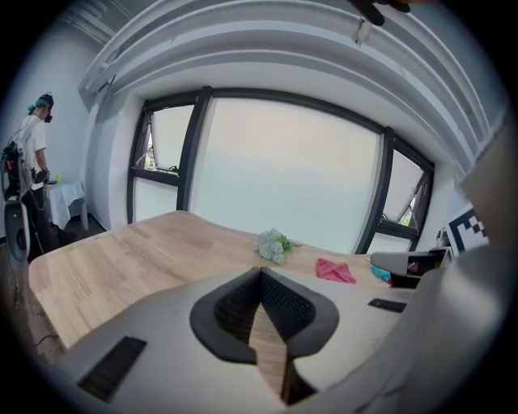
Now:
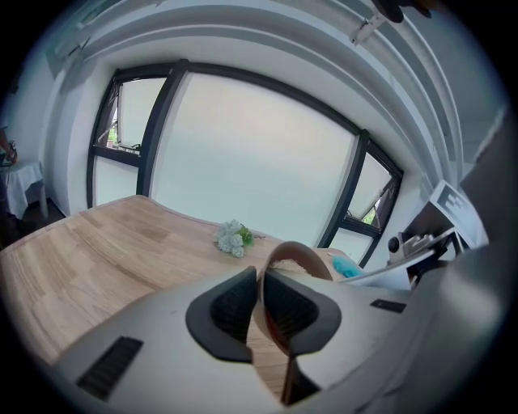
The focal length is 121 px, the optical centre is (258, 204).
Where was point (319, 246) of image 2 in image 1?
[356, 252]
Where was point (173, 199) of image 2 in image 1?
[211, 213]
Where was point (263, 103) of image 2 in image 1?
[285, 117]
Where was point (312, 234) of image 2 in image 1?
[349, 241]
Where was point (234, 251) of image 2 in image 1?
[275, 258]
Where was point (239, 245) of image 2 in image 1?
[280, 252]
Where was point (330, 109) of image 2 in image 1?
[350, 112]
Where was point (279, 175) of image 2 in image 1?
[310, 184]
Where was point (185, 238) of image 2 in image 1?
[228, 246]
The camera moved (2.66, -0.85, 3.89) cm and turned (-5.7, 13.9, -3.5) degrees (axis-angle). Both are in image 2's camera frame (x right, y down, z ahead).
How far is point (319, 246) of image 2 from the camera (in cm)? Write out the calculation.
In image 1: (356, 252)
Lens distortion: too large to triangulate
Depth by eye ~ 104.7 cm
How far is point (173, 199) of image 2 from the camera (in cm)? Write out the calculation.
In image 1: (211, 213)
Lens distortion: too large to triangulate
Depth by eye ~ 85.2 cm
